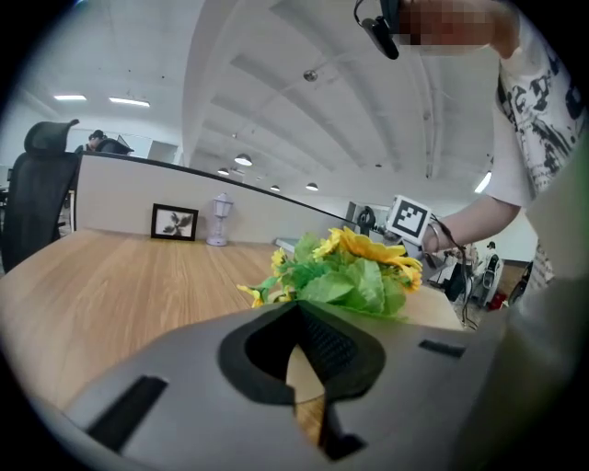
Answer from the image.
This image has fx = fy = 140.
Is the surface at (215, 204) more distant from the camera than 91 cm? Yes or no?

No

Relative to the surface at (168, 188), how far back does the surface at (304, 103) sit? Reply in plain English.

The camera's distance to the surface at (304, 103) is greater than its distance to the surface at (168, 188) by 208.3 cm.

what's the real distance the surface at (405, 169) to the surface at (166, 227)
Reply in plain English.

The surface at (166, 227) lies at a distance from the surface at (405, 169) of about 564.0 cm.

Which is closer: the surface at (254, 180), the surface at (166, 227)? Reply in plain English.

Checking the surface at (254, 180) against the surface at (166, 227), the one with less depth is the surface at (166, 227).

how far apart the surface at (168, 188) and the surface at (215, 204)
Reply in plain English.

Going straight from the surface at (168, 188) to the surface at (215, 204) covers 17.5 cm.

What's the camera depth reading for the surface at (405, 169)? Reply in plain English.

Looking through the camera, the surface at (405, 169) is about 364.9 cm away.

